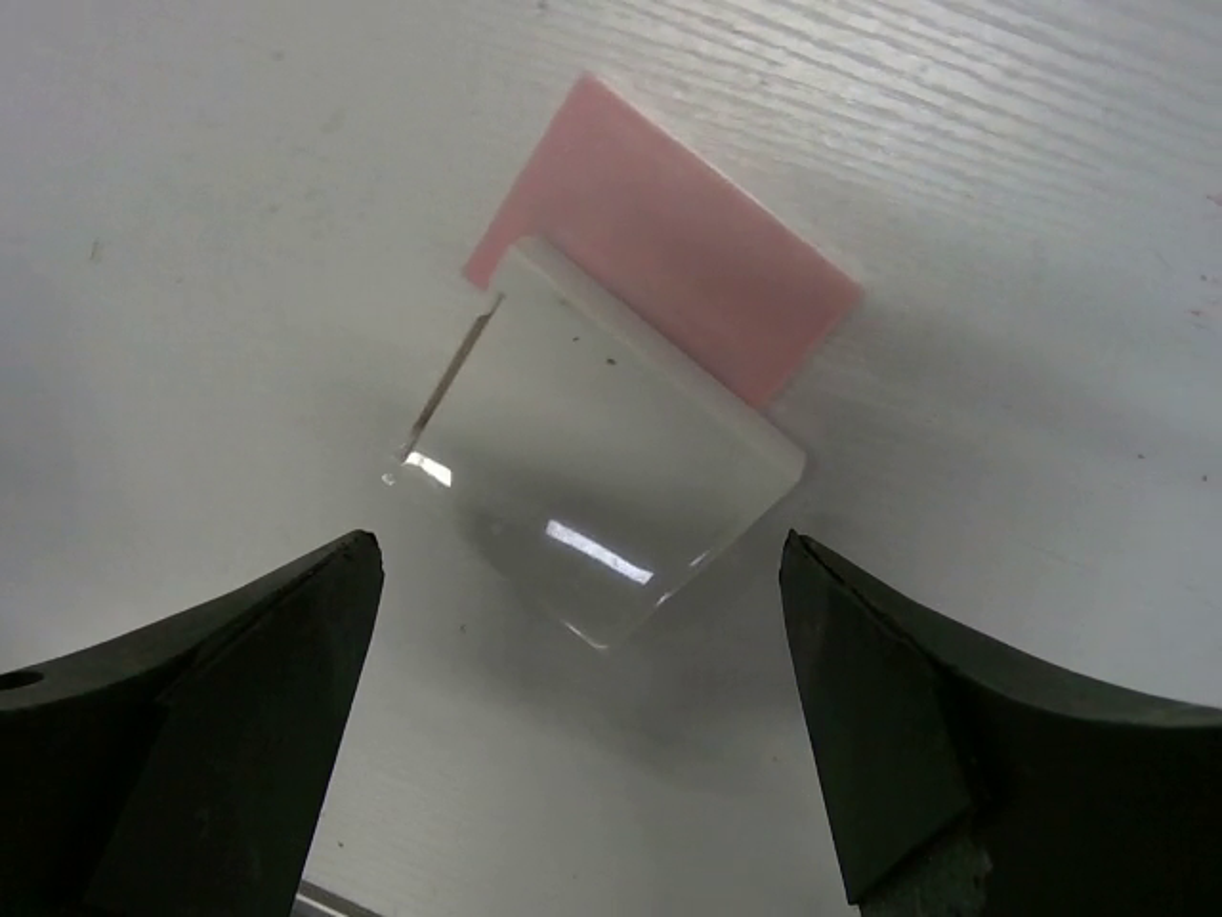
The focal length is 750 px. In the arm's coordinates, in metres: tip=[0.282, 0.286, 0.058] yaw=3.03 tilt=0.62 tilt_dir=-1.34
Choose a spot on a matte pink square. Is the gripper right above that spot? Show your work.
Matte pink square: at (652, 220)
Where the gripper would land: (609, 510)
Gap right in the picture ~ 0.006 m
Gap up in the picture ~ 0.064 m
Picture right, in the arm's axes = (cos(yaw), sin(yaw)) = (cos(3.03), sin(3.03)) = (-0.994, 0.111)
Picture up, in the arm's axes = (-sin(yaw), cos(yaw)) = (-0.111, -0.994)
Move = gap right * picture right + gap up * picture up = 0.006 * (-0.994, 0.111) + 0.064 * (-0.111, -0.994) = (-0.013, -0.063) m
Target = tip + move = (0.282, 0.286) + (-0.013, -0.063) = (0.269, 0.223) m
Distance to move = sqrt((-0.013)**2 + (-0.063)**2) = 0.064 m
Lined up (within 0.02 m)? 0.064 >= 0.02, so no
